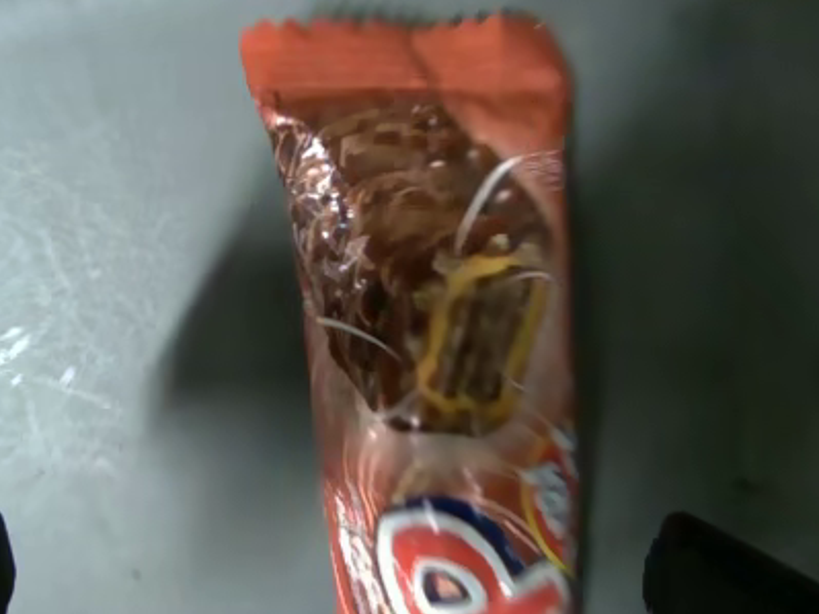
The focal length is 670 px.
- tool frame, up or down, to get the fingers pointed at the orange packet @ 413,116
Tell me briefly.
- It's up in the gripper's frame.
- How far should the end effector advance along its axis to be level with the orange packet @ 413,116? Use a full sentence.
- Projected onto the approach axis, the distance from the fingertips to the orange packet @ 413,116 comes to 0.03 m.
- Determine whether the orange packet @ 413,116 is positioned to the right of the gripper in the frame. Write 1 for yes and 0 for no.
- 1
